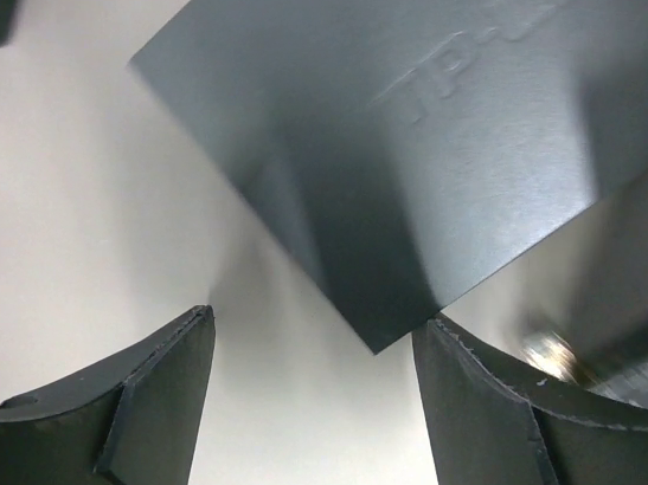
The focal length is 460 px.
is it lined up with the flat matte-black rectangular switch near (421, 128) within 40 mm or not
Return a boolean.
false

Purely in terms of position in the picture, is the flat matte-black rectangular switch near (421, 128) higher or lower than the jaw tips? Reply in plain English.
The flat matte-black rectangular switch near (421, 128) is higher in the picture.

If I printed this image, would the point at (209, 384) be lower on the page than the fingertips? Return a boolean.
True.

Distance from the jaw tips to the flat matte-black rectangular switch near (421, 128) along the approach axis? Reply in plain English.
Along where the gripper points, the separation between its tips and the flat matte-black rectangular switch near (421, 128) is 1.6 cm.

